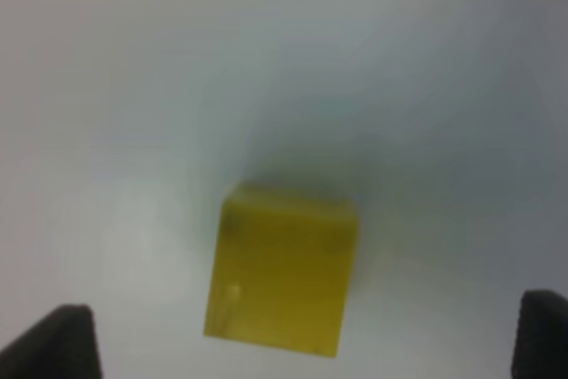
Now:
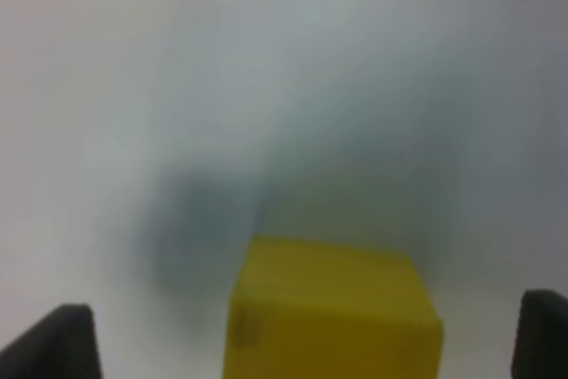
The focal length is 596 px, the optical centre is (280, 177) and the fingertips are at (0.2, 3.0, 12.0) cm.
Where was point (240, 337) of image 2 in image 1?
[228, 228]
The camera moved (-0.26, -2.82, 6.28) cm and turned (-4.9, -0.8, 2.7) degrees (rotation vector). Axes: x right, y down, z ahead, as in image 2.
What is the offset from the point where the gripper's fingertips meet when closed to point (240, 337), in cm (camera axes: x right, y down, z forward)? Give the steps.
Match in image 1: (228, 228)
Lens distortion: small
With the camera's turn undone = (228, 228) rotated by (4.9, 0.8, -2.7) degrees = (238, 179)
Parallax in y = 179 - 337 = -158 px
Pixels from centre = 179 - 177 = 2 px
Depth = (focal length · move down - pixels from centre · move ahead) / parallax = (596 · (-2.82) - 2 · 6.28) / (-158) = (-1680.72 - 12.56) / (-158) = -1693.28 / (-158) = 10.7 cm
Right of the camera = (x - centre x) · depth / focal length = (240 - 280) · 10.7 / 596 = -0.7 cm
Down from the camera = (y - centre y) · depth / focal length = (337 - 177) · 10.7 / 596 = 2.9 cm
From the fingertips = (right, down, depth) - fingertips = (-0.7, 2.9, 10.7) - (0.2, 3.0, 12.0) = (-0.9, -0.1, -1.3) cm
Would the fingertips close on that exact spot? yes
